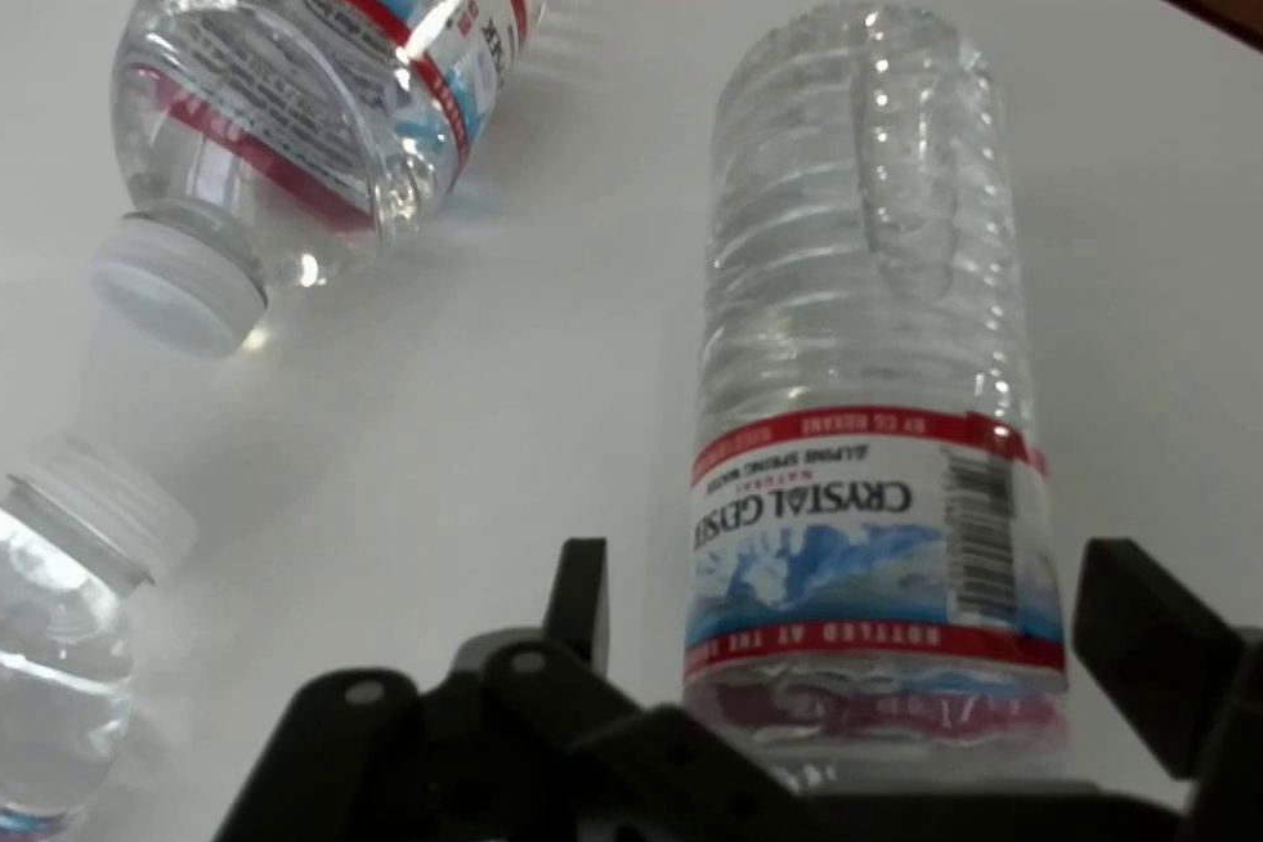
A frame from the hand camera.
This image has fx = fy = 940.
How much distance separates the camera from the label at (873, 555)? Measure in centimetres.
14.5
Would a ruler show the label at (873, 555) as wider than 10 centimeters?
No.
